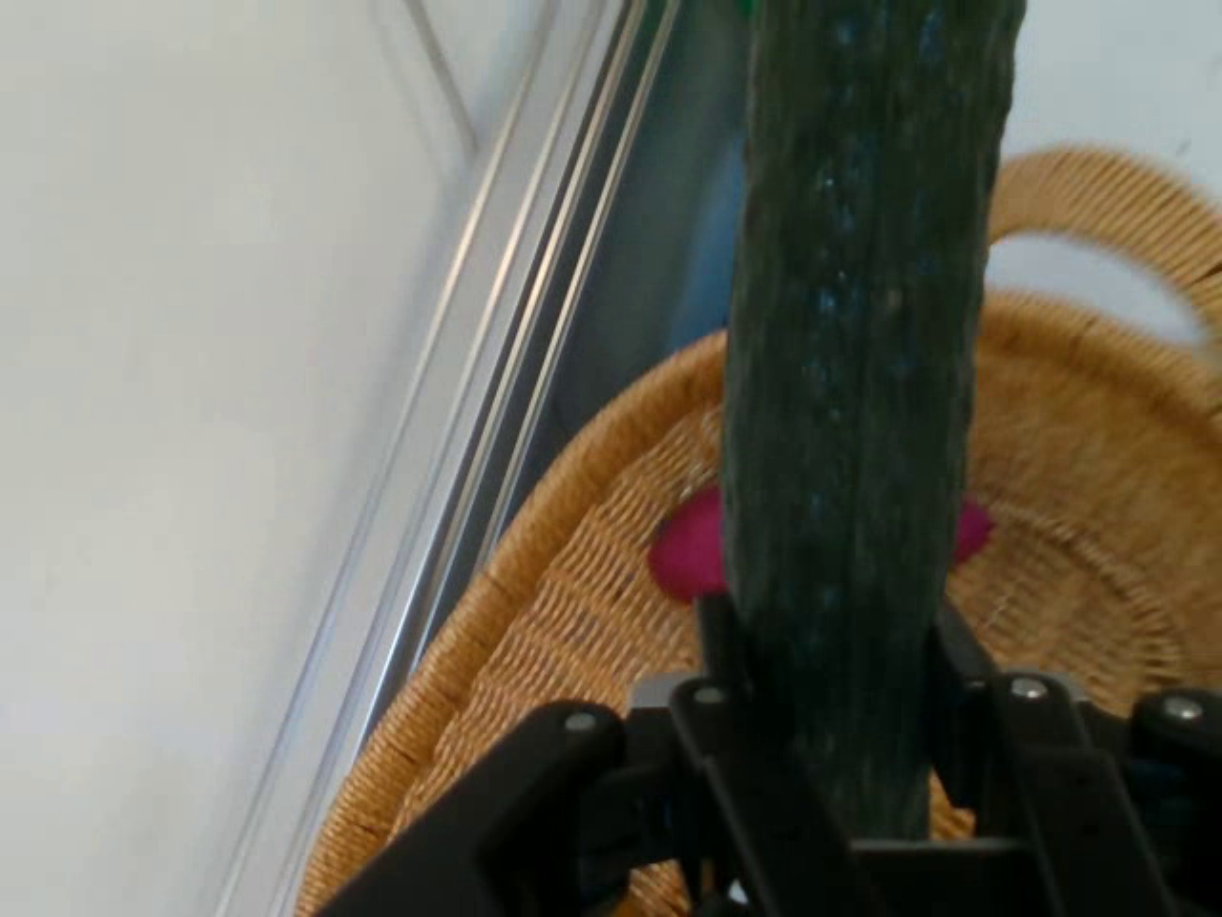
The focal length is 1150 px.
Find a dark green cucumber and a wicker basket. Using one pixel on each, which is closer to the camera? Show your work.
Dark green cucumber: pixel (881, 96), depth: about 13.2 cm
Wicker basket: pixel (1093, 583), depth: about 36.8 cm
Compare the depths: 13.2 < 36.8
Closer to the camera: dark green cucumber
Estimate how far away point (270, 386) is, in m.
0.520
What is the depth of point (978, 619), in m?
0.381
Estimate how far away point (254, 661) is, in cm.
52.1
